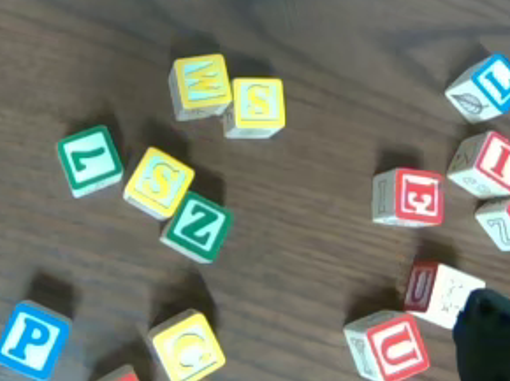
<question>Horizontal direction for moving the yellow block at 189,350 to the blue-lettered cube at 36,334? (left/right)
A: right
B: left</question>
<answer>B</answer>
<question>Quick one: the blue-lettered cube at 36,334 wider than 1 cm?
A: Yes
B: No</question>
<answer>A</answer>
<question>Can you confirm whether the yellow block at 189,350 is narrower than 1 cm?
A: No
B: Yes</question>
<answer>A</answer>
